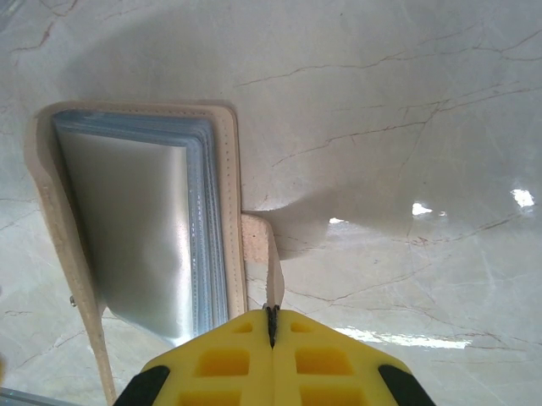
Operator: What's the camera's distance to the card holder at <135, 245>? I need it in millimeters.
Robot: Depth: 140mm.
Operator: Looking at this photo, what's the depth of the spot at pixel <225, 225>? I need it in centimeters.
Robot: It's 12.9cm away.
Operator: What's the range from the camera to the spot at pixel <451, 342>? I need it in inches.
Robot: Roughly 4.9in.
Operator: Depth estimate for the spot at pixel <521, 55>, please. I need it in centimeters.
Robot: 8.2cm, roughly.
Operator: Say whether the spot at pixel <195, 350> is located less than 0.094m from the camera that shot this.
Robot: yes
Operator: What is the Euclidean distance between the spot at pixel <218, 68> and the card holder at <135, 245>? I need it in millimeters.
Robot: They're about 80mm apart.
